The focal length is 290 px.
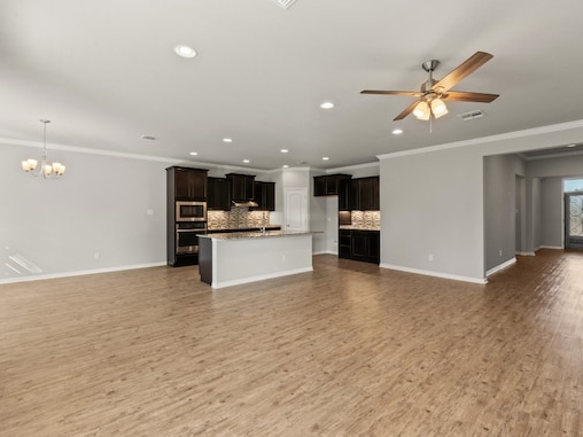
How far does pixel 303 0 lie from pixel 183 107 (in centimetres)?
251

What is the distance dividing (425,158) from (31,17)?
6.45m

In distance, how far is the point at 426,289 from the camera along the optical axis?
5221 millimetres

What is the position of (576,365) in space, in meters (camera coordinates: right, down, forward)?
(2.58, 1.32, 2.63)

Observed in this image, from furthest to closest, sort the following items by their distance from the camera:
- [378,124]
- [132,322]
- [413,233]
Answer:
[413,233]
[378,124]
[132,322]

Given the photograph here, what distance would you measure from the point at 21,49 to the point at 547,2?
4.15m

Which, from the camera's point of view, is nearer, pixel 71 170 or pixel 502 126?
pixel 502 126

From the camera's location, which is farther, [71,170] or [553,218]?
[553,218]

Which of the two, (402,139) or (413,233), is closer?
(402,139)

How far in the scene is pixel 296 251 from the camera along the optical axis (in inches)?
263

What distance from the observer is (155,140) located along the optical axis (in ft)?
18.9

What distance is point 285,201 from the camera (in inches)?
371

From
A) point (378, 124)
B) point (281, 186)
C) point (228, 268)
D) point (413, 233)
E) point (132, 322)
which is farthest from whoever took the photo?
point (281, 186)

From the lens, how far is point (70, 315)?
3.99 m

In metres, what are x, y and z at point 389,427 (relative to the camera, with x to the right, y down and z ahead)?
(0.64, 1.36, 1.91)

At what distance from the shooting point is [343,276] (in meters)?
6.25

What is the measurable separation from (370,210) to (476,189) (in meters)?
2.99

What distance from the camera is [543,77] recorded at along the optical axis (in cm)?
303

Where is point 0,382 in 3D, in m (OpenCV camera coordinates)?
(-2.38, 1.34, 2.44)

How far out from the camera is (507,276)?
6.12 meters

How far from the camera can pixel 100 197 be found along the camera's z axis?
6.75 meters

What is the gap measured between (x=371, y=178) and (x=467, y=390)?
6.41 metres

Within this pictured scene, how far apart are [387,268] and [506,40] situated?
18.1ft
